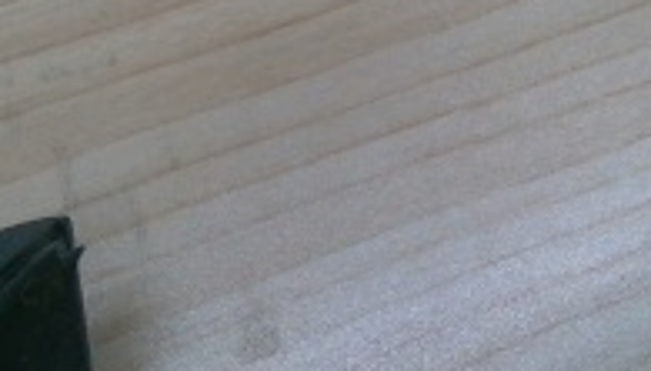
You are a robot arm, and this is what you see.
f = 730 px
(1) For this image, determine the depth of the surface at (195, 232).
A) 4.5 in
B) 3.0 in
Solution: A
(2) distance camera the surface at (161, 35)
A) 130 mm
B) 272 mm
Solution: A
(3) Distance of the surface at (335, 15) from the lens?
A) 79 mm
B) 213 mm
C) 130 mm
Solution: C
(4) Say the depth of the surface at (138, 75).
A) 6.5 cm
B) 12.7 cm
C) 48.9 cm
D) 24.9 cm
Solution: B
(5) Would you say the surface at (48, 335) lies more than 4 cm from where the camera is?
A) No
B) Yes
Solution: B
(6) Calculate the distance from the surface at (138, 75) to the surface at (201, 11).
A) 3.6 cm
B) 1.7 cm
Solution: B
